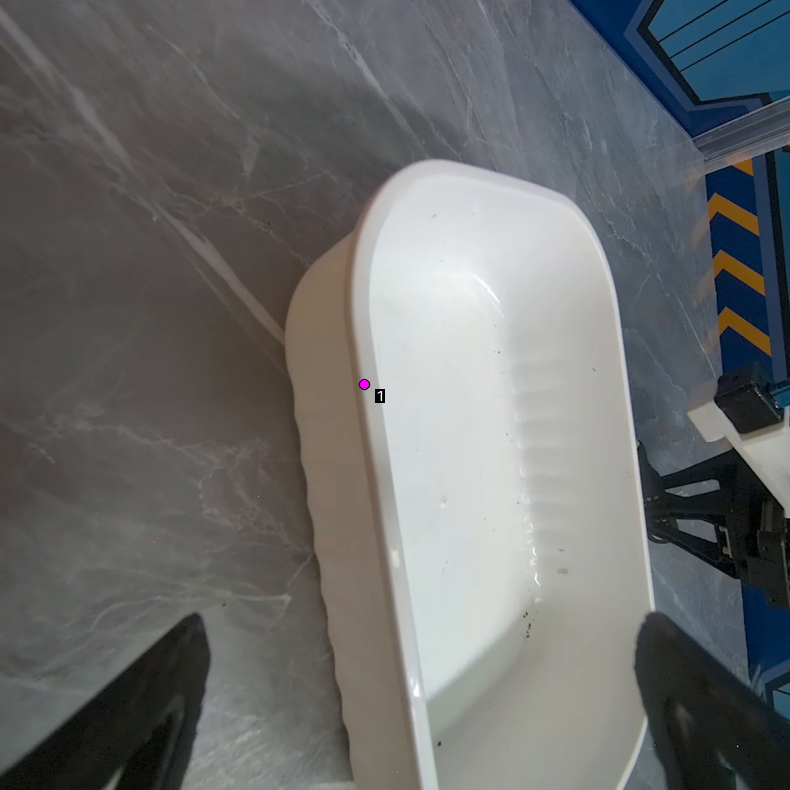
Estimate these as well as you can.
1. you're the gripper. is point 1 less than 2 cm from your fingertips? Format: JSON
{"estimate": false}
